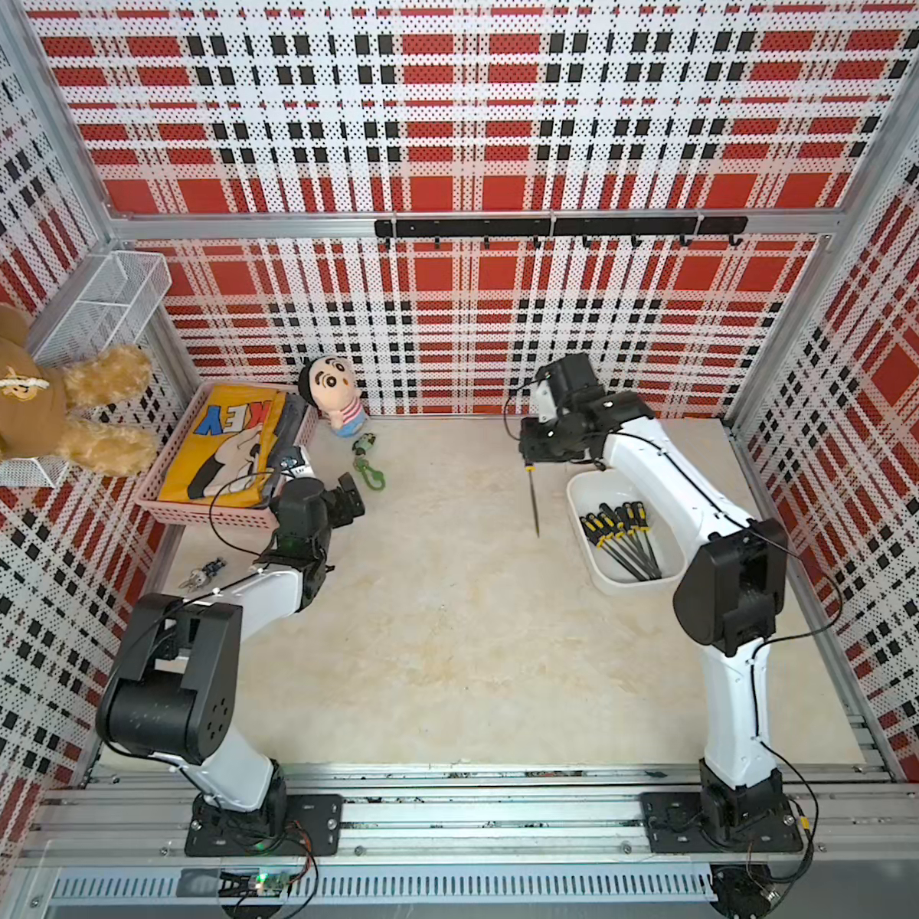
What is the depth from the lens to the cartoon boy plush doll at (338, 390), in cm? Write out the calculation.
Opposite edges: (308, 360), (368, 421)
Real size ≈ 17.4 cm
Apparent size = √((368 − 308)² + (421 − 360)²) = 86 px
Focal length ≈ 560 px
Distance from the camera = focal length × real size ÷ apparent size = 560 × 17.4 ÷ 86 = 113.3 cm
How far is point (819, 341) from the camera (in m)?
1.014
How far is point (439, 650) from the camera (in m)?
0.907
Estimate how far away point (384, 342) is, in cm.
114.2
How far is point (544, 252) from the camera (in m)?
0.986
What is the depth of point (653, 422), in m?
0.664
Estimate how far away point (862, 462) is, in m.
0.910
